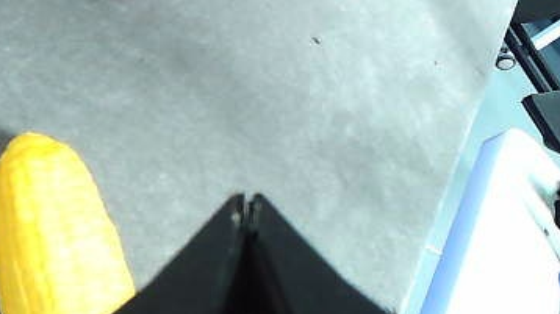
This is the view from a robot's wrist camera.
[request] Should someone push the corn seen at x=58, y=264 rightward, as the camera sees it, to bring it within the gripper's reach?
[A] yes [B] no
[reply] A
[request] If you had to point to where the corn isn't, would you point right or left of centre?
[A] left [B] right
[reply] B
